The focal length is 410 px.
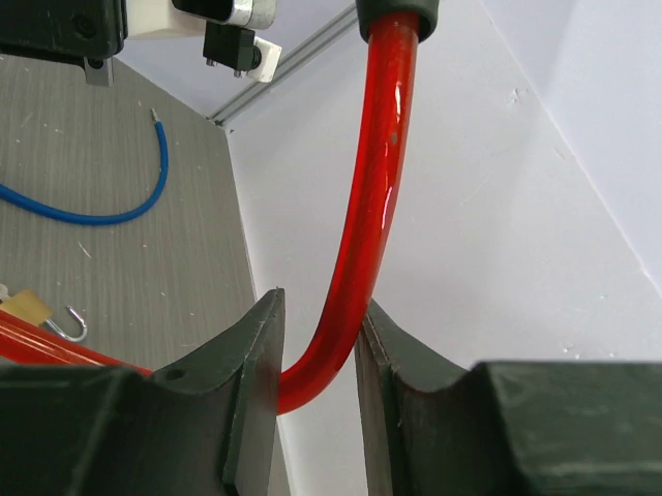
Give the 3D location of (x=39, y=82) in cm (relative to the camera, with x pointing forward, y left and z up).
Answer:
(57.9, 41.2, 24.6)

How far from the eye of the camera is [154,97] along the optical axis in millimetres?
793

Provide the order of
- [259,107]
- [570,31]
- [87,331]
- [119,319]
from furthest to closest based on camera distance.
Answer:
[259,107] → [570,31] → [119,319] → [87,331]

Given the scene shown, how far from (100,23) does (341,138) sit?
68.3 centimetres

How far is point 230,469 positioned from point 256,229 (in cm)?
81.3

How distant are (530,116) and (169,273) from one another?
1.995 ft

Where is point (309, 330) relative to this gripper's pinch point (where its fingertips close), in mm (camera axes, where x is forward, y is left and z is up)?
(582, 26, -121)

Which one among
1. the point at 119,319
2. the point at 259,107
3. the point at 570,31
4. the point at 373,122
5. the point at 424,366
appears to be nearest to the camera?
the point at 424,366

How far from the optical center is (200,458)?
0.166 ft

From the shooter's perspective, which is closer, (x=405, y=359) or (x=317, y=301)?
(x=405, y=359)

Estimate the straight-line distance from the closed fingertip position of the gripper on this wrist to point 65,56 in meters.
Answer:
0.139

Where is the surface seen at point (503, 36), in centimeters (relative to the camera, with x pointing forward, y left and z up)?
(67.8, -29.9, 36.4)

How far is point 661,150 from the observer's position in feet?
1.721

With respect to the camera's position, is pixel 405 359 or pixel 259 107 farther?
pixel 259 107

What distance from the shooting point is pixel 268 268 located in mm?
817

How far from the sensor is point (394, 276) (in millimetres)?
674

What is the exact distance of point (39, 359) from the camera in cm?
13.6

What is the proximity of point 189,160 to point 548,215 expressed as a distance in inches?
25.20

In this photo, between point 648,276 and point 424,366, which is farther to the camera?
point 648,276

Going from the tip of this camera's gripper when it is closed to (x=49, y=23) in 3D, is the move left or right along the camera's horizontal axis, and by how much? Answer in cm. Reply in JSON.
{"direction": "left", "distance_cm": 9.3}

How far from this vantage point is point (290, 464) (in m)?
0.676

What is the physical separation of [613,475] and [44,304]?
54.2cm

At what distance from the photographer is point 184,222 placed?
2.320ft

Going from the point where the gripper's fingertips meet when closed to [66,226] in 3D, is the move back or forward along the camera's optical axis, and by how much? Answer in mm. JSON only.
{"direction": "forward", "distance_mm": 366}

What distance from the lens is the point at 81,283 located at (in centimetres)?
49.9

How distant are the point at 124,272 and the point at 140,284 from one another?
2.7cm

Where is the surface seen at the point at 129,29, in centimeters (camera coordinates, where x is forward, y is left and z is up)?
(17.0, 8.3, 9.4)
